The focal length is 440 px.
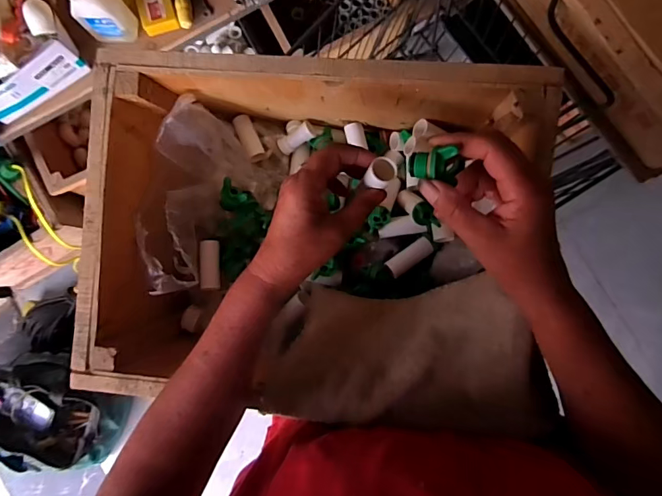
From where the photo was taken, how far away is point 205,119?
0.477m

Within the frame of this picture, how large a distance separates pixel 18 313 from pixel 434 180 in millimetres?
1519

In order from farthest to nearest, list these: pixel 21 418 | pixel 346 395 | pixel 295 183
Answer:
pixel 21 418
pixel 346 395
pixel 295 183

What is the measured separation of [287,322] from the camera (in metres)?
0.506

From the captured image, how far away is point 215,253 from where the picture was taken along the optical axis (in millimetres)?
513

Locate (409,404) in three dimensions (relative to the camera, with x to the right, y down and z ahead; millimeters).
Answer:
(65, 129, 365)

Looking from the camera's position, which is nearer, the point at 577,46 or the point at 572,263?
the point at 577,46

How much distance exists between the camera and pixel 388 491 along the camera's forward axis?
269 mm

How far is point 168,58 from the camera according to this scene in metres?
0.384

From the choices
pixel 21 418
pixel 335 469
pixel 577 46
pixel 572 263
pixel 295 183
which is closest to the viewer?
pixel 335 469

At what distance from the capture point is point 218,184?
1.689 ft

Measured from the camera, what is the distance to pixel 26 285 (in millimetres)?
1317

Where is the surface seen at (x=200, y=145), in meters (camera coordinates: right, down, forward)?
(-0.143, -0.114, 0.483)

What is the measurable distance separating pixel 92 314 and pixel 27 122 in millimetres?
681

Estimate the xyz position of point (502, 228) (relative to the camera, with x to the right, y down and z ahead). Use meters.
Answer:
(0.118, -0.014, 0.300)

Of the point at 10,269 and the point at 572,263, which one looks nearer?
the point at 10,269

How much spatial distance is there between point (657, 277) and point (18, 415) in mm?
2128

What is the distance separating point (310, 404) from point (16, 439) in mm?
1307

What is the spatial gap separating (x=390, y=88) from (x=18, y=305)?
1.461m

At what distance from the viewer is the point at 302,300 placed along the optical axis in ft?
1.643

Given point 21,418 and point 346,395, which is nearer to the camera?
point 346,395

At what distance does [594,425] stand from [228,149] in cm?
46.9

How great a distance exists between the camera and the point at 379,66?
14.23 inches
